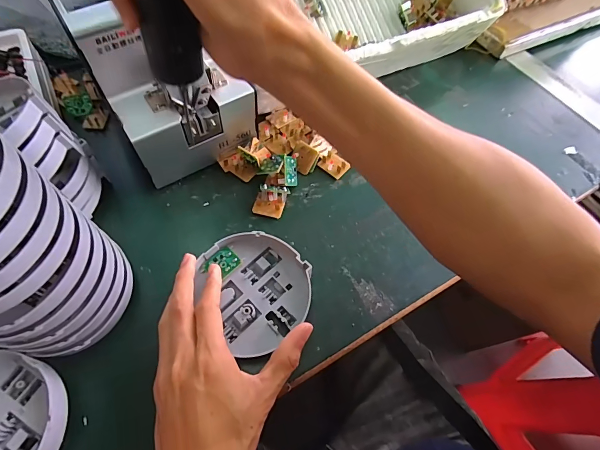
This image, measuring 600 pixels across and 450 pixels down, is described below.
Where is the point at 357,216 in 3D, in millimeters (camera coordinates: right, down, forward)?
(58, -9, 356)

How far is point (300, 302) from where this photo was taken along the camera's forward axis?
0.296m

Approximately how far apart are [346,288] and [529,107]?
1.089 ft

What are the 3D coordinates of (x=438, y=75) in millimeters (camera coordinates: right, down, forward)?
(183, -200, 469)

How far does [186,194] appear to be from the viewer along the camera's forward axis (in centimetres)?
35.7

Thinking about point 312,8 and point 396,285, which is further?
point 312,8

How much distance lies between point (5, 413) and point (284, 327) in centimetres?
20.3

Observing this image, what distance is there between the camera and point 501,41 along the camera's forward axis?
0.464 m

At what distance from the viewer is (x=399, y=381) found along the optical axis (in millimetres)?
482

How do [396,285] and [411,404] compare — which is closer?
[396,285]

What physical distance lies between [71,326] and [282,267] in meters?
0.168

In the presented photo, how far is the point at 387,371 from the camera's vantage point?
506 mm

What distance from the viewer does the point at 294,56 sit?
18.2cm

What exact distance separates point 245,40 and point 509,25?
469mm

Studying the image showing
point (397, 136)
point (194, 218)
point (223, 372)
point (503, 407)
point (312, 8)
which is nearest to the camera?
point (397, 136)

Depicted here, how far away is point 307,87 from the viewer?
0.193 m

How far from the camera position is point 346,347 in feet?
0.971

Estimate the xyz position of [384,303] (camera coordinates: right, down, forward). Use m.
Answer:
(0.076, 0.071, 0.315)

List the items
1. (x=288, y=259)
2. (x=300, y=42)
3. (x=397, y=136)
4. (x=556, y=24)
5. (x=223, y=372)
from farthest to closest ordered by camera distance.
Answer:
(x=556, y=24) → (x=288, y=259) → (x=223, y=372) → (x=397, y=136) → (x=300, y=42)

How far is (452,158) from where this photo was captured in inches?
7.85

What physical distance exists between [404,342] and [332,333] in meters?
0.277

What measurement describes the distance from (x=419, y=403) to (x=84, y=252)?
0.436m

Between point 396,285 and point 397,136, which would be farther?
point 396,285
